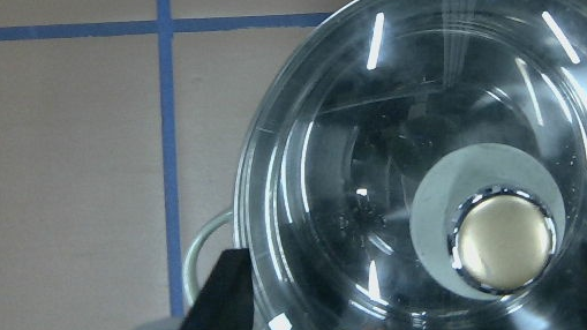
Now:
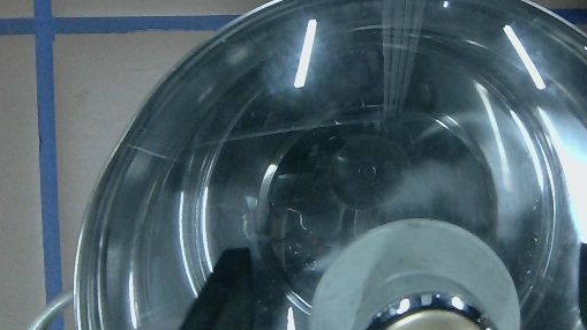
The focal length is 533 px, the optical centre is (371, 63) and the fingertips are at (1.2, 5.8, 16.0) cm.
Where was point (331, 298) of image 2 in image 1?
[426, 200]
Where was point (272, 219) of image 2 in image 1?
[354, 177]
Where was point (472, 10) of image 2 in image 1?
out of view
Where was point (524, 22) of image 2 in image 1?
[558, 1]
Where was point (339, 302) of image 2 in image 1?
[432, 204]
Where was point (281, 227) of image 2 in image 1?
[361, 186]
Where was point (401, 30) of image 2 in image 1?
[458, 15]
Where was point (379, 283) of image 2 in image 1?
[461, 187]
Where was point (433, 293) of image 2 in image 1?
[502, 185]
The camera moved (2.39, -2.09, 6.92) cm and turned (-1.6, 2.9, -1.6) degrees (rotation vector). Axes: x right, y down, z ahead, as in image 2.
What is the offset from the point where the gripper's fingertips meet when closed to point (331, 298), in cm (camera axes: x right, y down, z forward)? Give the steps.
Match in image 1: (426, 200)
Lens distortion: small
Corrected for the turn = (426, 200) rotated by (1.6, -2.9, 1.6) degrees = (395, 185)
Shift in y = 185 - 298 = -113 px
Pixels from centre = 185 - 63 = 122 px
Depth = (focal length × move down - pixels from centre × move ahead) / shift = (533 × (-2.09) - 122 × 6.92) / (-113) = (-1113.97 - 844.24) / (-113) = -1958.21 / (-113) = 17.3 cm
Right of the camera = (x - centre x) × depth / focal length = (331 - 371) × 17.3 / 533 = -1.3 cm
Down from the camera = (y - centre y) × depth / focal length = (298 - 63) × 17.3 / 533 = 7.6 cm
Offset = (right, down, depth) - fingertips = (-1.3, 7.6, 17.3) - (1.2, 5.8, 16.0) = (-2.5, 1.8, 1.3) cm
Is that point where the fingertips would close? no
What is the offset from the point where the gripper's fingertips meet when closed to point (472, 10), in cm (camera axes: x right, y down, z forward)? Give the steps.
Match in image 1: out of view, so can't triangulate
Estimated depth ≈ 21.3 cm
Right of the camera = (x - centre x) × depth / focal length = (472 - 371) × 21.3 / 533 = 4.0 cm
Down from the camera = (y - centre y) × depth / focal length = (10 - 63) × 21.3 / 533 = -2.1 cm
Offset = (right, down, depth) - fingertips = (4.0, -2.1, 21.3) - (1.2, 5.8, 16.0) = (2.8, -7.9, 5.3) cm
Is that point where the fingertips would close? no
